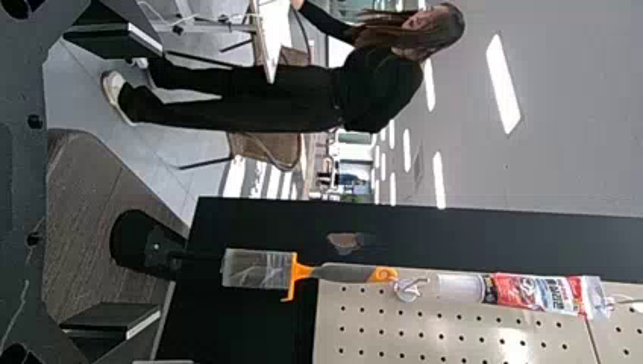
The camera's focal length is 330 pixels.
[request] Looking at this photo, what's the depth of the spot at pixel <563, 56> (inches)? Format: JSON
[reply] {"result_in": 88.9}
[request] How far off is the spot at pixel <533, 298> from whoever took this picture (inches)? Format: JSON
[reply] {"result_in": 16.4}
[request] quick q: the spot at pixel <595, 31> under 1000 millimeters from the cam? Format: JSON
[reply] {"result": false}
